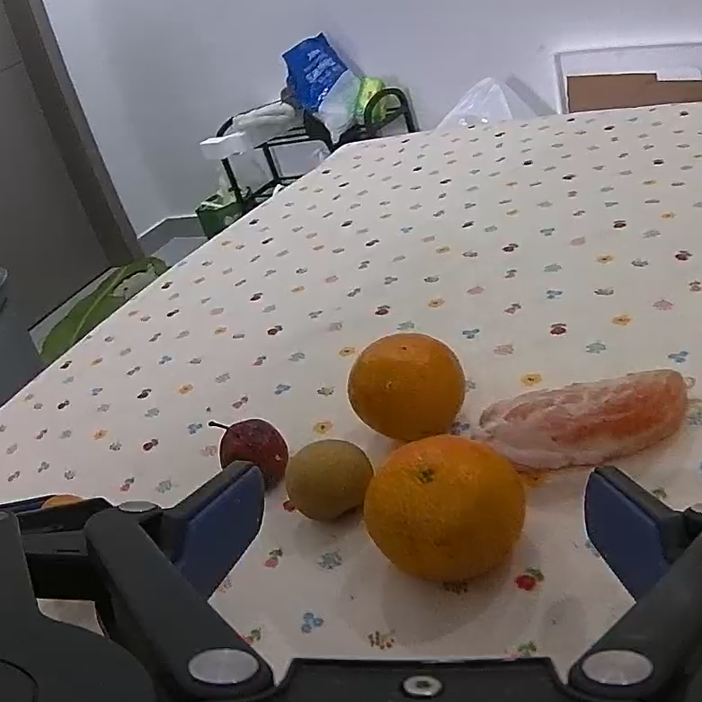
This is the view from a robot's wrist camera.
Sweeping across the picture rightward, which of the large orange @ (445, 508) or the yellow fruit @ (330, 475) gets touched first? the yellow fruit
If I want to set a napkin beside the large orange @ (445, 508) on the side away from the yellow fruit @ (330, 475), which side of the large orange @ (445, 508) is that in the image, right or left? right
